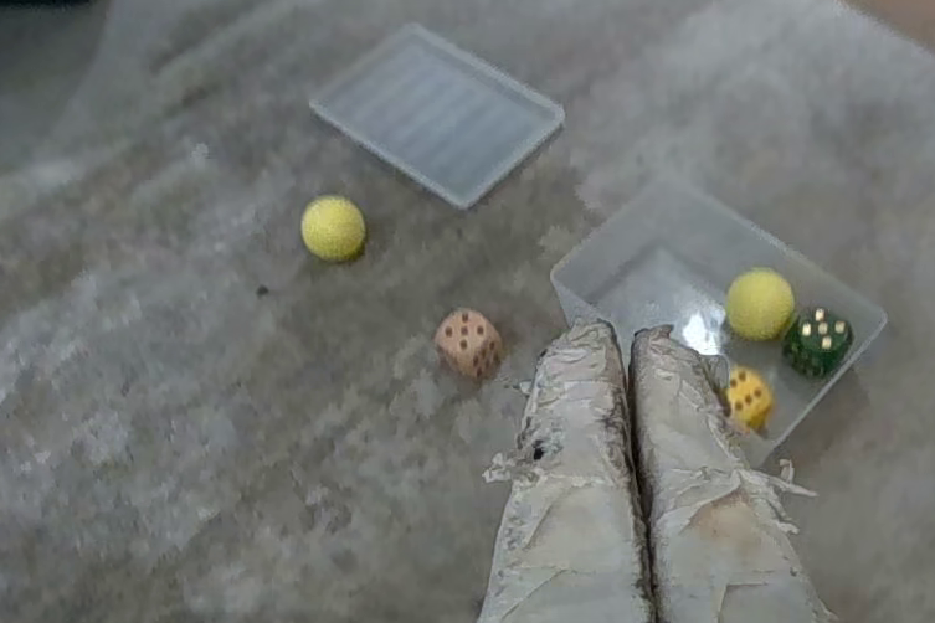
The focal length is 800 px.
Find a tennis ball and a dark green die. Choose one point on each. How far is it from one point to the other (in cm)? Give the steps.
Tennis ball: pixel (758, 291), depth ≈ 76.0 cm
Dark green die: pixel (818, 340), depth ≈ 74.1 cm
Offset in the image plane ≈ 7.1 cm
Depth offset = 76.0 − 74.1 = 1.9 cm
Distance = √(offset in the image plane² + depth offset²) = √(7.1² + 1.9²) = 7.3 cm
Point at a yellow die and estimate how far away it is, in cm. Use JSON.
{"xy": [746, 387], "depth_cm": 72.0}
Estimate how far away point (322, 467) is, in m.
0.768
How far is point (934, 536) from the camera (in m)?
0.707
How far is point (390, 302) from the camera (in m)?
0.851
